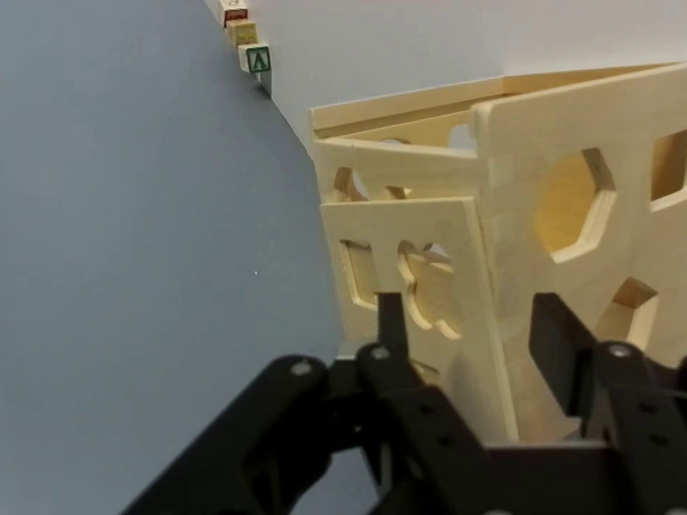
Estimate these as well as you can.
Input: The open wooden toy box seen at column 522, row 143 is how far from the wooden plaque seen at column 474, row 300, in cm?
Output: 5.8 cm
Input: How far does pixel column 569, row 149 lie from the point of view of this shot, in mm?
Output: 184 mm
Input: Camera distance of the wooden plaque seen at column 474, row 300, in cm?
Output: 18.9 cm
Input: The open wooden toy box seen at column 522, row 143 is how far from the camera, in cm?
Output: 17.3 cm
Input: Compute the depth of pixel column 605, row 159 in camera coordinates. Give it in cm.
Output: 19.3 cm
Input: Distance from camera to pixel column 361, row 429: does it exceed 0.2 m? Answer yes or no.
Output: no
